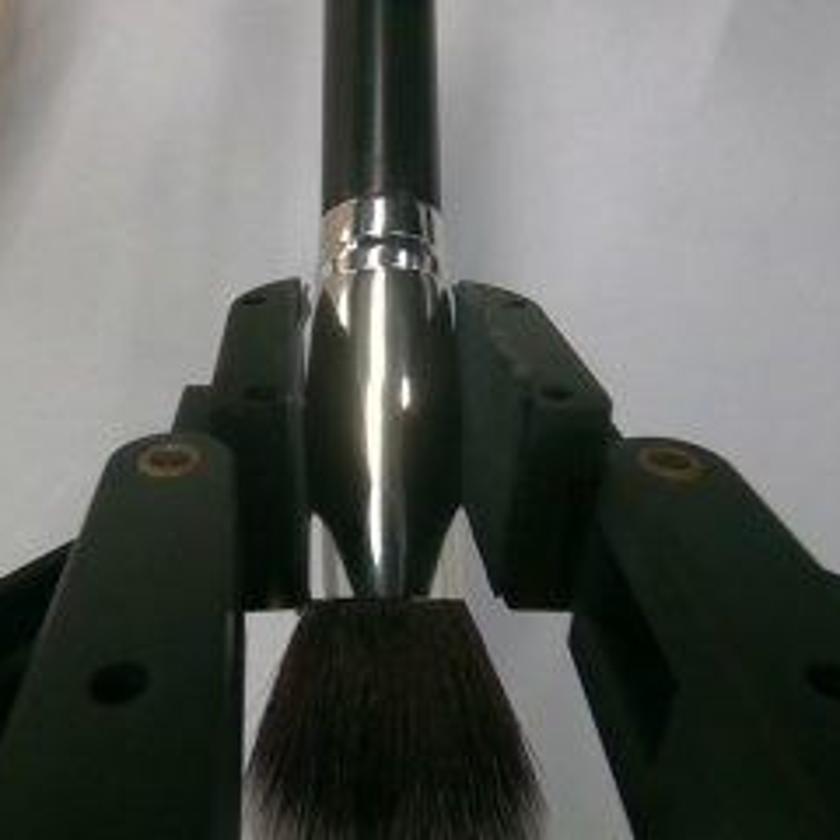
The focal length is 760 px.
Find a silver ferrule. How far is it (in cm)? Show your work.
Position in the image: (379, 393)
Edge pixels: (383, 197), (383, 596)
Apparent span = 596 − 197 = 399 px
Actual span ≈ 5.4 cm
Distance = focal length × actual span ÷ apparent span = 760 × 5.4 ÷ 399 = 10.3 cm
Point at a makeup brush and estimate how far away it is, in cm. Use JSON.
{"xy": [390, 747], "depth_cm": 8.3}
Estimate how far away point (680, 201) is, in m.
0.17
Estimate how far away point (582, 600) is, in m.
0.09
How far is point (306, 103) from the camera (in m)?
0.19
